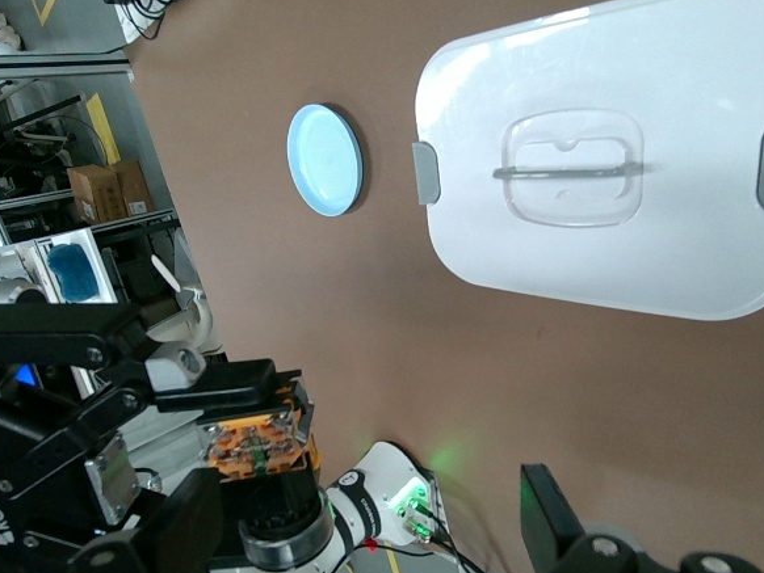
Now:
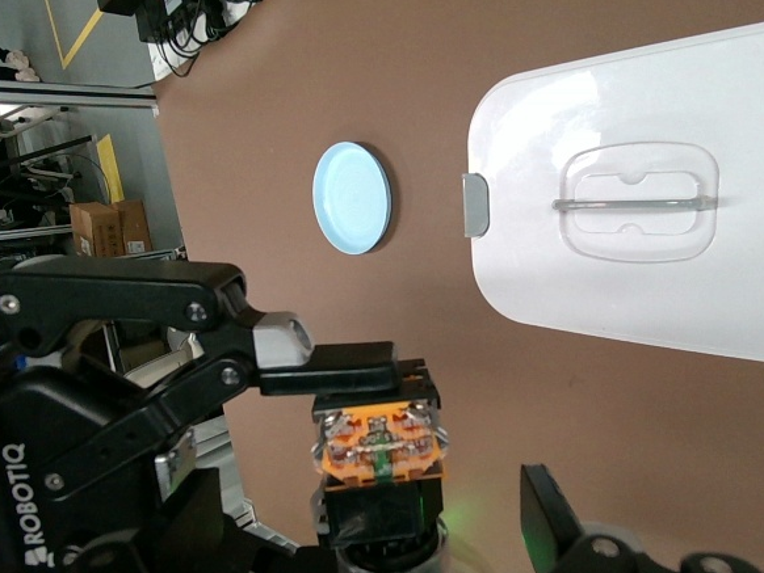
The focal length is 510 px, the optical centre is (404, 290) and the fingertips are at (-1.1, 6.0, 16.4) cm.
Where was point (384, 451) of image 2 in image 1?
[257, 453]
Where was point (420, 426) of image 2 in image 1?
[282, 432]
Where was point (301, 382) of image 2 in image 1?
[188, 401]
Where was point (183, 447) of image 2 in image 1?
[110, 450]
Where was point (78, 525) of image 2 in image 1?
[32, 514]
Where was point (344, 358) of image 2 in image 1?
[227, 377]
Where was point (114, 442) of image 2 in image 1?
[46, 455]
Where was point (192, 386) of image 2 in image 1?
[101, 409]
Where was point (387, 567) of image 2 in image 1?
[277, 535]
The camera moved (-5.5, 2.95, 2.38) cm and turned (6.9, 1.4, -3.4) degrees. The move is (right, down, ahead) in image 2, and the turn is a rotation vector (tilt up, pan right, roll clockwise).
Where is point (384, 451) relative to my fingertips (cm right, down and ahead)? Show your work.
Same point in image 1: (257, 453)
Lens distortion: small
Without the rotation = (257, 453) rotated by (-6.9, -1.4, 3.4) degrees = (224, 515)
Shift in x = 224 - 384 = -160 px
Pixels from centre = 224 - 404 = -180 px
Depth = (focal length * move right - pixels from centre * move ahead) / shift = (510 * (-5.5) - (-180) * 2.38) / (-160) = (-2805 - (-428.4)) / (-160) = -2376.6 / (-160) = 14.9 cm
Right of the camera = (x - centre x) * depth / focal length = (384 - 404) * 14.9 / 510 = -0.6 cm
Down from the camera = (y - centre y) * depth / focal length = (451 - 290) * 14.9 / 510 = 4.7 cm
From the fingertips = (right, down, depth) - fingertips = (-0.6, 4.7, 14.9) - (-1.1, 6.0, 16.4) = (0.5, -1.3, -1.5) cm
Between the fingers? maybe
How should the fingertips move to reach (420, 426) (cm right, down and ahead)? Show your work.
Same point in image 1: (282, 432)
Lens distortion: small
Without the rotation = (282, 432) rotated by (-6.9, -1.4, 3.4) degrees = (253, 494)
Shift in x = 253 - 420 = -167 px
Pixels from centre = 253 - 404 = -151 px
Depth = (focal length * move right - pixels from centre * move ahead) / shift = (510 * (-5.5) - (-151) * 2.38) / (-167) = (-2805 - (-359.38)) / (-167) = -2445.62 / (-167) = 14.6 cm
Right of the camera = (x - centre x) * depth / focal length = (420 - 404) * 14.6 / 510 = 0.5 cm
Down from the camera = (y - centre y) * depth / focal length = (426 - 290) * 14.6 / 510 = 3.9 cm
From the fingertips = (right, down, depth) - fingertips = (0.5, 3.9, 14.6) - (-1.1, 6.0, 16.4) = (1.6, -2.1, -1.8) cm
Between the fingers? no
